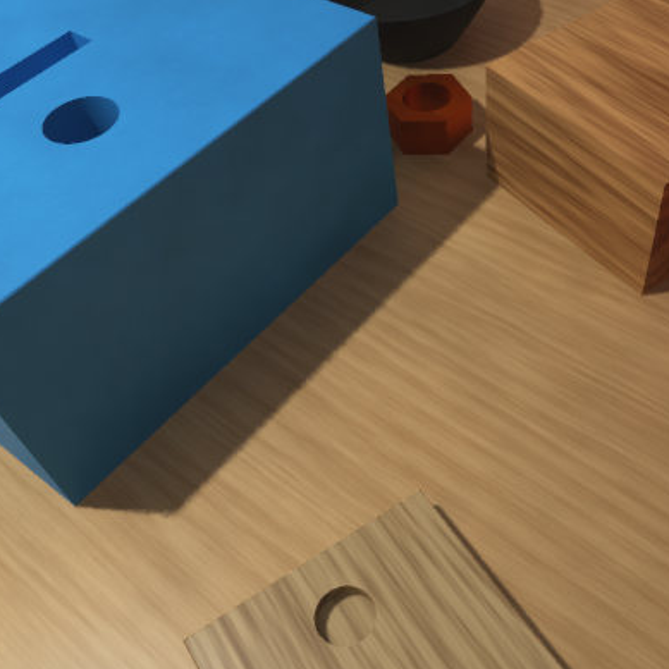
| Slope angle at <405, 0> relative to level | 1° |
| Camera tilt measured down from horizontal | 49° |
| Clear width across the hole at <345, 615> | 17 millimetres |
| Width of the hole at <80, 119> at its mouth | 23 millimetres |
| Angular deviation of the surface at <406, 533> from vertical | 90° |
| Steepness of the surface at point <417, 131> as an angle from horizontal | 90° |
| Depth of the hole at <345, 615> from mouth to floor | 5 millimetres |
